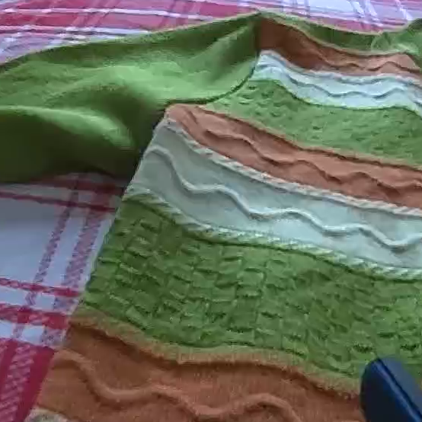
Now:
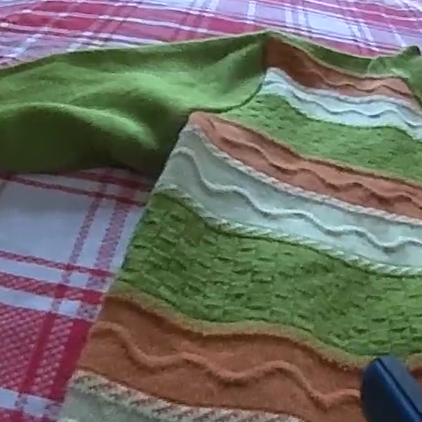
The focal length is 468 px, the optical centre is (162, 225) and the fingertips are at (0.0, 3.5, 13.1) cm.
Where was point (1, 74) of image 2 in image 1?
out of view
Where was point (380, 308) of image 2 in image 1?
[388, 321]
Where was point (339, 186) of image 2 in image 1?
[341, 177]
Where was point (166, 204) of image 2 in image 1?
[137, 212]
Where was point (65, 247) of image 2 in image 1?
[32, 264]
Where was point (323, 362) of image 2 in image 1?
[318, 391]
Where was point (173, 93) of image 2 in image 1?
[155, 85]
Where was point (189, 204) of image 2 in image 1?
[164, 210]
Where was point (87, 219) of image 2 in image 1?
[56, 232]
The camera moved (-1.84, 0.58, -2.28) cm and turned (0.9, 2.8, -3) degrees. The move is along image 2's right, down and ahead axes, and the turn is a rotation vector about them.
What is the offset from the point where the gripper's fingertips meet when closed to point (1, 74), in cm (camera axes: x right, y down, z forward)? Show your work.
Same point in image 1: out of view, so can't triangulate
Estimated depth ≈ 28.1 cm
Right of the camera ≈ -10.5 cm
Down from the camera ≈ -9.9 cm
From the fingertips = (right, down, depth) - fingertips = (-10.5, -9.9, 28.1) - (0.0, 3.5, 13.1) = (-10.5, -13.4, 15.0) cm
Is that point where the fingertips would close? no
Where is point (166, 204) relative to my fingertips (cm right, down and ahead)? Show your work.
Same point in image 1: (137, 212)
Lens distortion: small
Without the rotation = (137, 212) rotated by (-0.9, -2.8, 3) degrees = (115, 217)
Disparity in x = 115 - 166 = -51 px
Pixels from centre = 115 - 162 = -47 px
Depth = (focal length × move right - pixels from centre × move ahead) / disparity = (468 × (-1.84) - (-47) × (-2.28)) / (-51) = (-861.12 - 107.16) / (-51) = -968.28 / (-51) = 19.0 cm
Right of the camera = (x - centre x) × depth / focal length = (166 - 162) × 19.0 / 468 = 0.2 cm
Down from the camera = (y - centre y) × depth / focal length = (204 - 225) × 19.0 / 468 = -0.9 cm
From the fingertips = (right, down, depth) - fingertips = (0.2, -0.9, 19.0) - (0.0, 3.5, 13.1) = (0.2, -4.4, 5.9) cm
Is that point where the fingertips would close? no
